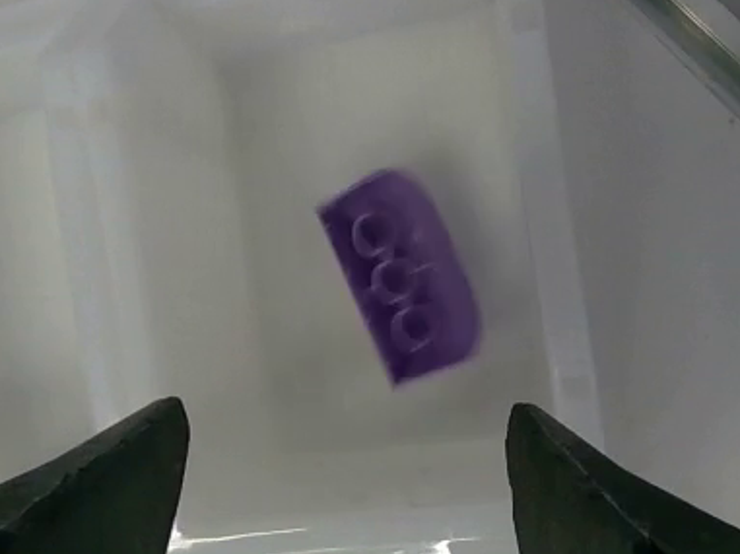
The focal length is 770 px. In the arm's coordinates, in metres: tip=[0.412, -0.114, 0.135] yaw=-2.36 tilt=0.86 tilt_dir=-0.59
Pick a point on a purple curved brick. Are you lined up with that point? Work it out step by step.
Purple curved brick: pixel (387, 214)
Spot straight below the gripper: (429, 372)
Error right in the image ≈ -0.012 m
Error up in the image ≈ 0.052 m
Image right, in the arm's axes = (cos(yaw), sin(yaw)) = (cos(-2.36), sin(-2.36)) = (-0.710, -0.704)
Image up, in the arm's axes = (-sin(yaw), cos(yaw)) = (0.704, -0.710)
Move = error right · image right + error up · image up = -0.012 · (-0.710, -0.704) + 0.052 · (0.704, -0.710) = (0.045, -0.028) m
Target = tip + move = (0.412, -0.114) + (0.045, -0.028) = (0.457, -0.142) m
Length of the move = √(0.045² + (-0.028)²) = 0.053 m
Lined up (within 0.02 m)? 0.053 ≥ 0.02, so no
